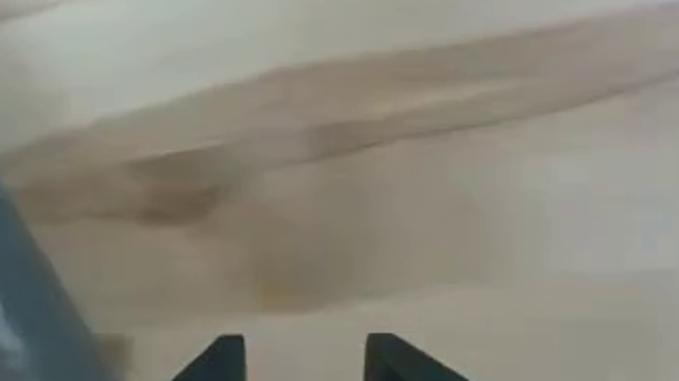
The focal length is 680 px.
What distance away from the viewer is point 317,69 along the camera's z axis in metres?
0.172

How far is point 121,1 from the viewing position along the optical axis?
0.180 meters

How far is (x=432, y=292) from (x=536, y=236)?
0.089ft

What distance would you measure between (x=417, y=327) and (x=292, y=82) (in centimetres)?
6.8

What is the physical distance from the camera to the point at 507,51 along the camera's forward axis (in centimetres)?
16.7

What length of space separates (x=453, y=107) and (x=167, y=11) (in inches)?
3.04

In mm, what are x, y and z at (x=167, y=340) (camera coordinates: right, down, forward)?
(-45, 39, 171)

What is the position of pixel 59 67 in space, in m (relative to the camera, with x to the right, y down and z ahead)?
(-0.076, -0.034, 0.180)

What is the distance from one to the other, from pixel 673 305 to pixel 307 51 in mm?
103

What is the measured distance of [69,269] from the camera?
171mm

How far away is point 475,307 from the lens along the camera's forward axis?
16.3 cm

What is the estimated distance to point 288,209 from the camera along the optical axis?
0.170 meters

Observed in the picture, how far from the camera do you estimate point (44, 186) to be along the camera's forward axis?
177 millimetres

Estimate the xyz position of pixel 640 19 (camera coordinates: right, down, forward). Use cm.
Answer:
(6.6, -3.8, 16.4)

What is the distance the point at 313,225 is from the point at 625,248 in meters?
0.071

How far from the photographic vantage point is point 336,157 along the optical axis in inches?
6.69

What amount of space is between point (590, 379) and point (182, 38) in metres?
0.130

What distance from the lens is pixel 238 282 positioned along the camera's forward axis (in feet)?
0.559
